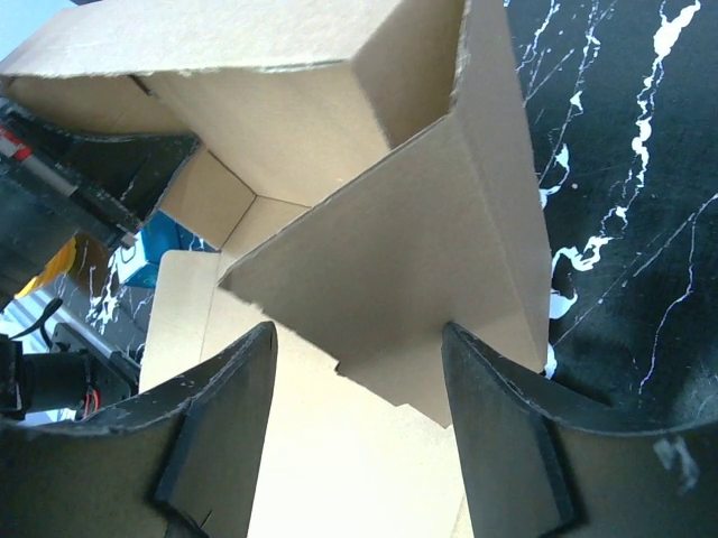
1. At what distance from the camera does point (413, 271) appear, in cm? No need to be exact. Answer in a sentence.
The camera sees point (413, 271) at a depth of 13 cm.
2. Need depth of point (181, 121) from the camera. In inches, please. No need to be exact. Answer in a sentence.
Seen from the camera, point (181, 121) lies at a depth of 12 in.
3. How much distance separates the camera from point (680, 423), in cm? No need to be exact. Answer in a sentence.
The distance from the camera to point (680, 423) is 21 cm.
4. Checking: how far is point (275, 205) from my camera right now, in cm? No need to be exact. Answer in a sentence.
The distance from the camera to point (275, 205) is 36 cm.
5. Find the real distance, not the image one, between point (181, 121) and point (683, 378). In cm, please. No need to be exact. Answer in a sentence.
Point (181, 121) and point (683, 378) sit about 33 cm from each other.
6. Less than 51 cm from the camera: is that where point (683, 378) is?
yes
